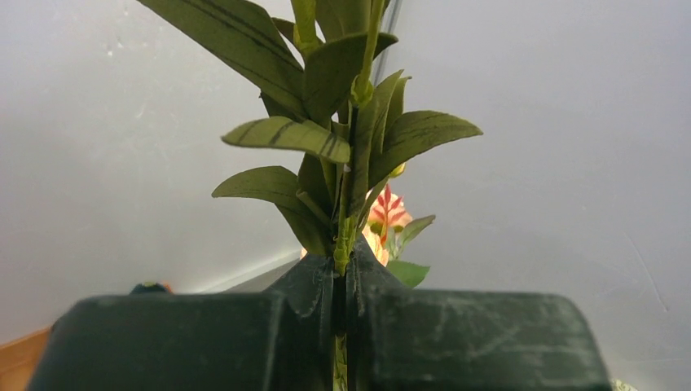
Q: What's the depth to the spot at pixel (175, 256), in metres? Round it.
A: 0.62
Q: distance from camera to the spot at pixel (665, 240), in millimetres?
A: 455
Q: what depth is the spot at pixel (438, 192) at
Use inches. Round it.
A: 27
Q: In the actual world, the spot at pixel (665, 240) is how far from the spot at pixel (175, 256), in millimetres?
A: 742
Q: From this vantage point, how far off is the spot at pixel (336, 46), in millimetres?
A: 76
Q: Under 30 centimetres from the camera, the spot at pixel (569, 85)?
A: No.
